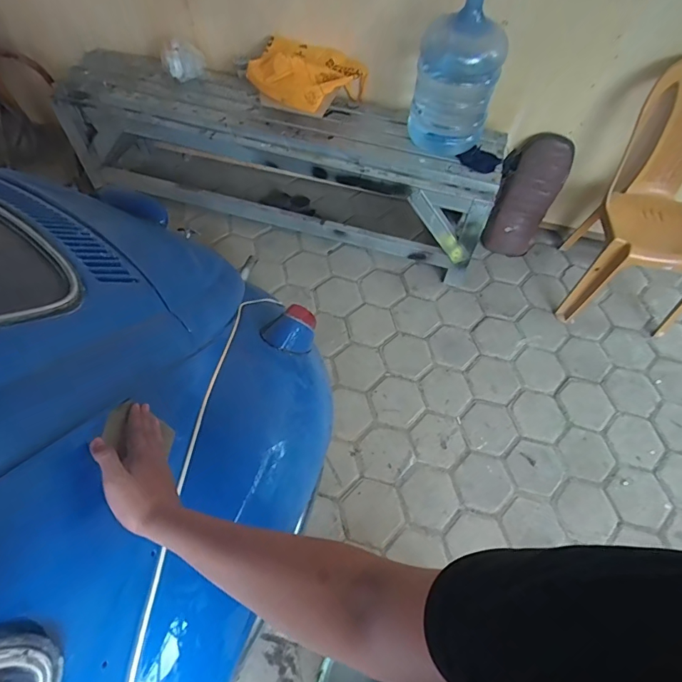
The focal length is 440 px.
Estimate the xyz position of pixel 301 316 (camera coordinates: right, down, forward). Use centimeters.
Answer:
(-10.1, -6.3, 111.1)

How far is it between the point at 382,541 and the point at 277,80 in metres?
1.602

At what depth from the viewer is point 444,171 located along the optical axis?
1.497 metres

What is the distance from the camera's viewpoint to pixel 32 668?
1.414ft

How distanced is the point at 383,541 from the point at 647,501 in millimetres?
862

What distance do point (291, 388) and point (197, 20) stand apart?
1532 millimetres

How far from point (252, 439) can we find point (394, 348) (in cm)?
93.2

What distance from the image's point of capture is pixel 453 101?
1.393 metres

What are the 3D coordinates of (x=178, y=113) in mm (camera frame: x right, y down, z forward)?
(-608, -851, 1631)

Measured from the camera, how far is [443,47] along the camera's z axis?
1300 millimetres

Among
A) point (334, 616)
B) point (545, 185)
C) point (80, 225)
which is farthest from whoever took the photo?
point (545, 185)

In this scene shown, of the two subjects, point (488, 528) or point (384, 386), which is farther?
point (384, 386)

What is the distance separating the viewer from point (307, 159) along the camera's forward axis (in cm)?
161.0

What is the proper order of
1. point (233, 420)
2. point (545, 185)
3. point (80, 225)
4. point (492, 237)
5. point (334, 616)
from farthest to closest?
point (492, 237) → point (545, 185) → point (233, 420) → point (80, 225) → point (334, 616)

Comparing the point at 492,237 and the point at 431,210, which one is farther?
the point at 492,237

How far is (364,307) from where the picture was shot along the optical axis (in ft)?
5.927

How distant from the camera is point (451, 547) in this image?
136.0 centimetres

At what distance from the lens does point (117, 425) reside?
55.7cm

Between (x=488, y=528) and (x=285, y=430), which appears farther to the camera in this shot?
(x=488, y=528)

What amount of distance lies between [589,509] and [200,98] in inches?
78.82

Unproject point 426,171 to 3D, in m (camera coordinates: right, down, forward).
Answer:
(0.303, -0.598, 1.536)

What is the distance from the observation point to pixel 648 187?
1.482m

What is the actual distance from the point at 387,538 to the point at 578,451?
28.80 inches
